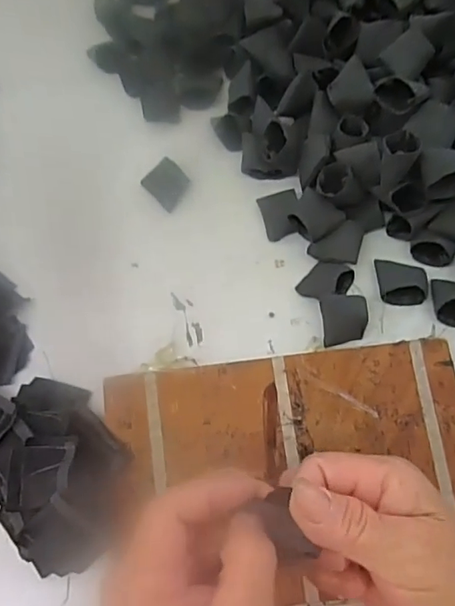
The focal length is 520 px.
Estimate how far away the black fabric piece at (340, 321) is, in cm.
41.8
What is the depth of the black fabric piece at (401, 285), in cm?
42.6
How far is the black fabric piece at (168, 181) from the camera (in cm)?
47.1
